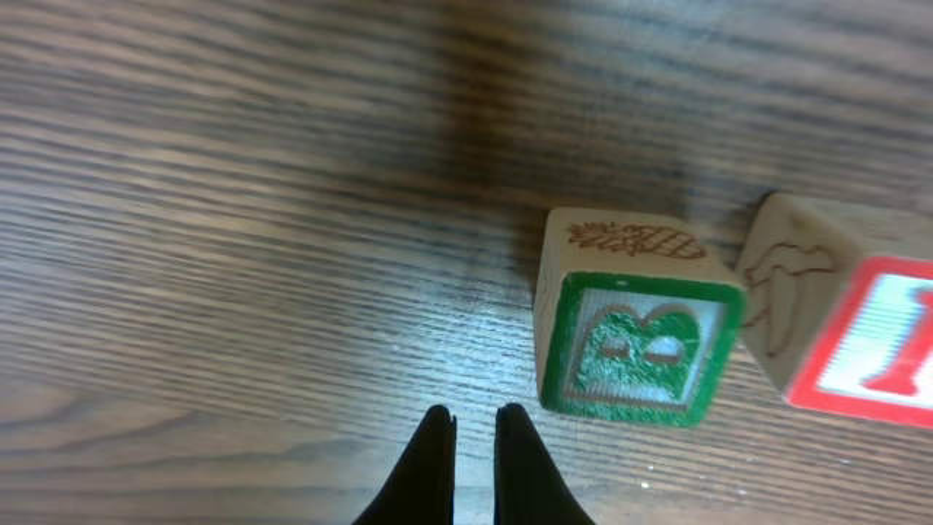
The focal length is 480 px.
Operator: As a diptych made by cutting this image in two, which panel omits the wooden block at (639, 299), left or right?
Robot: Left.
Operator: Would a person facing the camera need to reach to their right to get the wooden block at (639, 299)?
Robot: No.
